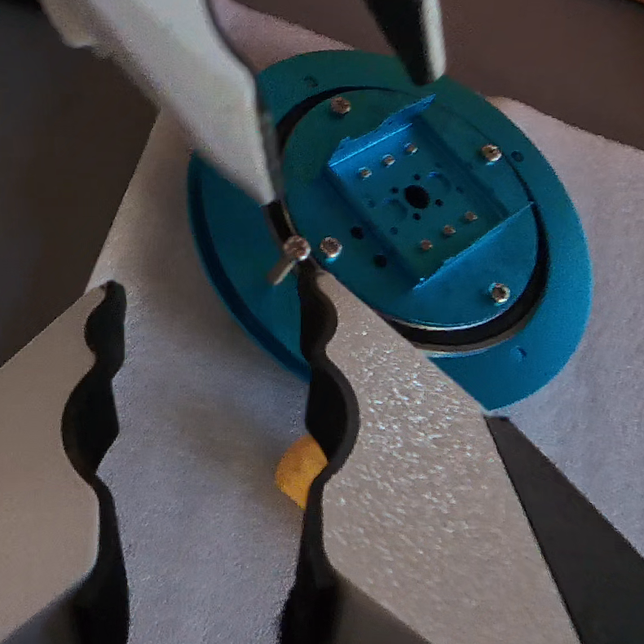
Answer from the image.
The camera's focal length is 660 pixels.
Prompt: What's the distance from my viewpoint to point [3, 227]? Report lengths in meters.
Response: 0.180

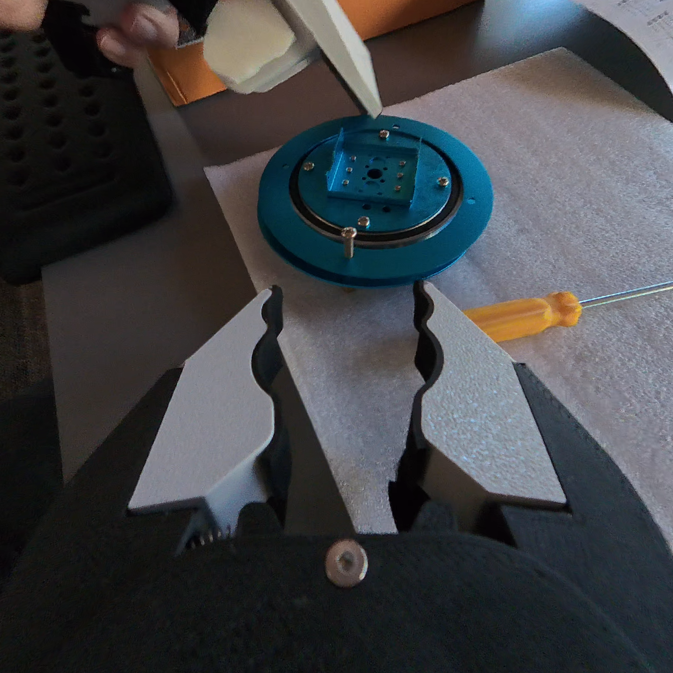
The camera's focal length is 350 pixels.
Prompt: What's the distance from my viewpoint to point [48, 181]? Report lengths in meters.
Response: 0.205

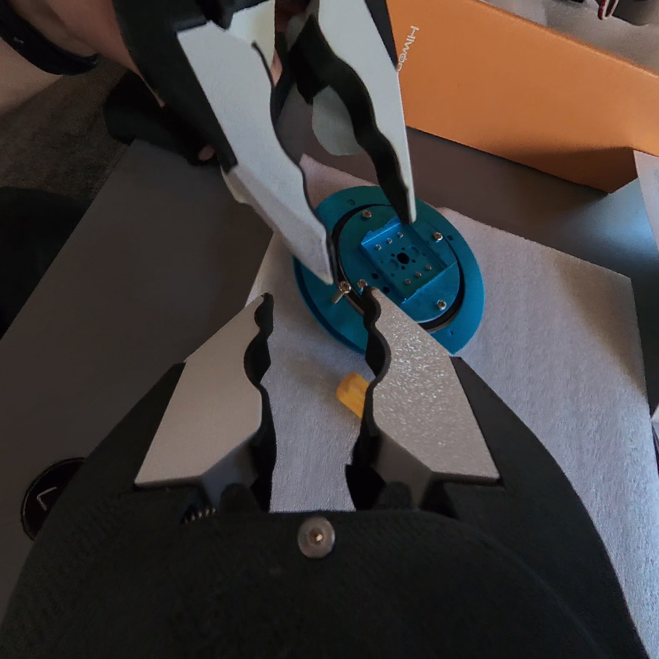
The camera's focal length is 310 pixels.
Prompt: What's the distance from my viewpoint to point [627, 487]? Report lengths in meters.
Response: 0.197

